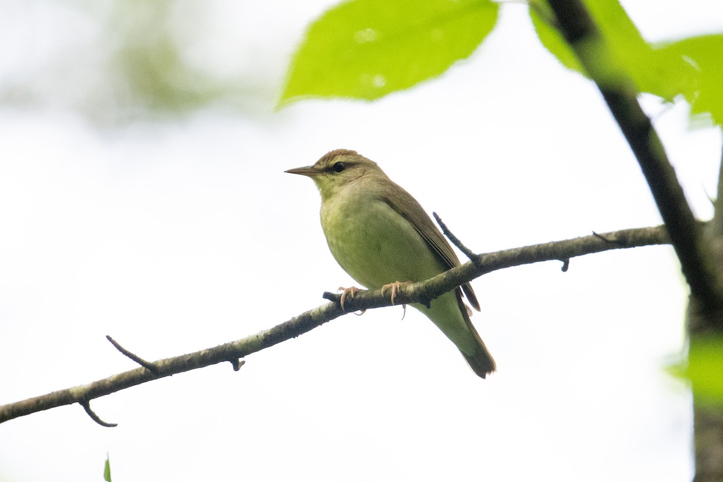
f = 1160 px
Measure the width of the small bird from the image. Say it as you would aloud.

two inches

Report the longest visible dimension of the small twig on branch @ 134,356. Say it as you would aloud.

one inch

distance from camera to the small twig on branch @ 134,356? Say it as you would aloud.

sixteen inches

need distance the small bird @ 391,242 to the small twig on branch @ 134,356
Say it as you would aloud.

six inches

